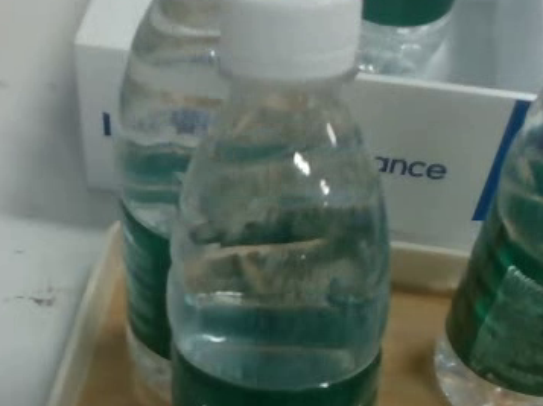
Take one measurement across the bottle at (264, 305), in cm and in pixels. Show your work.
Physical size ≈ 5.6 cm
Endpoints: (169, 305), (387, 305)
Apparent size = 387 - 169 = 218 px
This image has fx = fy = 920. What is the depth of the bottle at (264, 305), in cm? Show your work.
Depth = focal length · physical size / apparent size = 920 · 5.6 / 218 = 23.6 cm
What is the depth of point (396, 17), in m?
0.46
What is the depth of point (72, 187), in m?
0.44
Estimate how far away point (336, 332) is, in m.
0.23
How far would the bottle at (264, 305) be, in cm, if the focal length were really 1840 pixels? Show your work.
Depth = focal length · physical size / apparent size = 1840 · 5.6 / 218 = 47.3 cm
